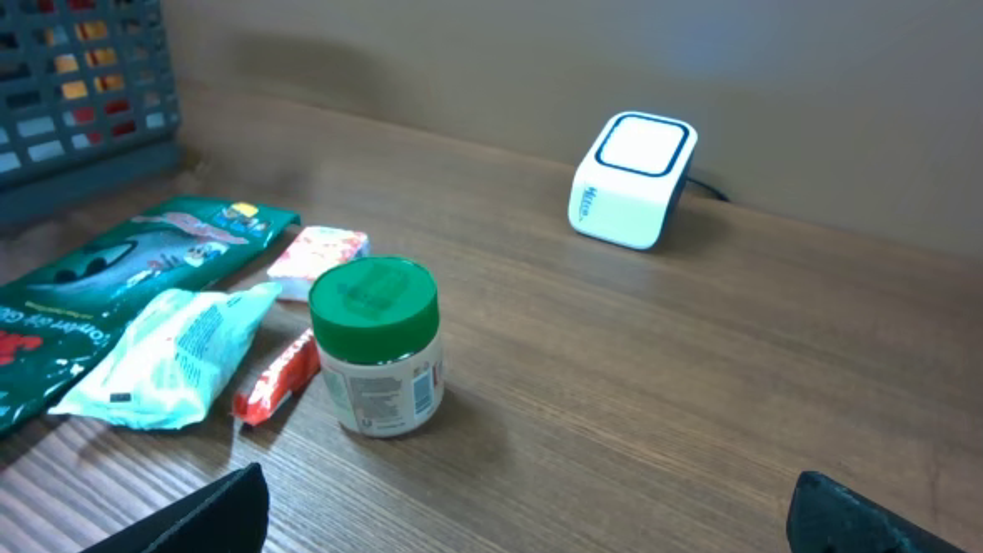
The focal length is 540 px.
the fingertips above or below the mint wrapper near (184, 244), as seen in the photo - below
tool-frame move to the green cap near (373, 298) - left by 80 mm, down by 42 mm and forward by 177 mm
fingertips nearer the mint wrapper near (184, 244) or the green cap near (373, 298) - the green cap
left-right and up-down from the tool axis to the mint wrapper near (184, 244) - left by 276 mm and down by 67 mm
